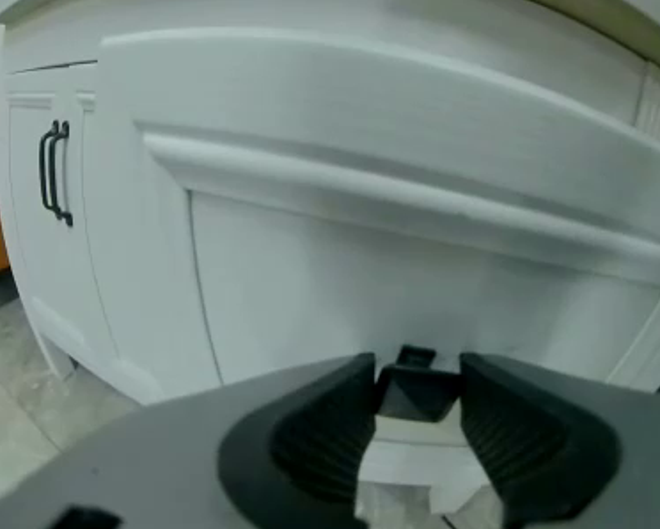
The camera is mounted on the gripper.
Input: What's the depth of pixel (272,205) in this frame?
Options: 14 cm | 10 cm
Output: 10 cm
Input: What's the depth of pixel (343,281) in this frame?
Options: 3 cm | 6 cm | 18 cm | 10 cm
Output: 10 cm
Input: What's the depth of pixel (366,236) in this frame?
Options: 10 cm | 6 cm | 4 cm
Output: 10 cm
Input: What's the depth of pixel (293,338) in this frame?
Options: 34 cm | 12 cm | 59 cm | 20 cm
Output: 12 cm
Input: What's the depth of pixel (240,100) in this frame?
Options: 4 cm | 8 cm | 17 cm
Output: 8 cm
Input: What's the depth of pixel (584,332) in this frame?
Options: 9 cm | 19 cm
Output: 9 cm
Input: In this photo, does pixel (236,304) lie less than 5 cm from the point the shot was taken from?
Options: Yes | No
Output: No
